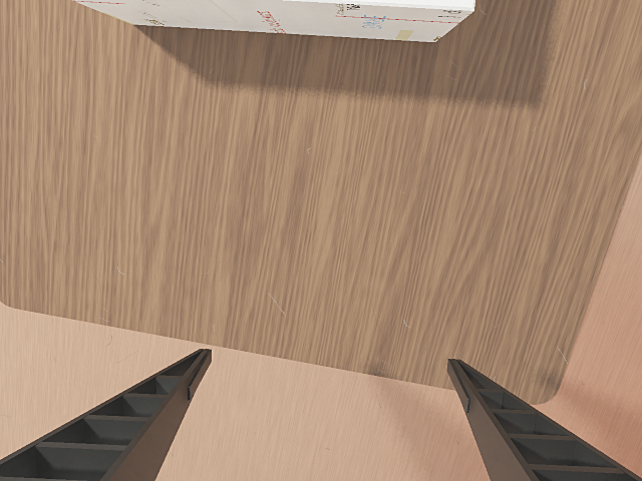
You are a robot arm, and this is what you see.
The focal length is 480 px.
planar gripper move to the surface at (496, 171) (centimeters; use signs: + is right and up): (+7.9, +5.3)
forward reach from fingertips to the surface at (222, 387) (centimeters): 10.5
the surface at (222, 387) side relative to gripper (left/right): left
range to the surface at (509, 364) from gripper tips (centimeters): 14.5
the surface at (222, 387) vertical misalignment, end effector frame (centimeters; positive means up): -7.0
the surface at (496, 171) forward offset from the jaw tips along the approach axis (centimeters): 9.4
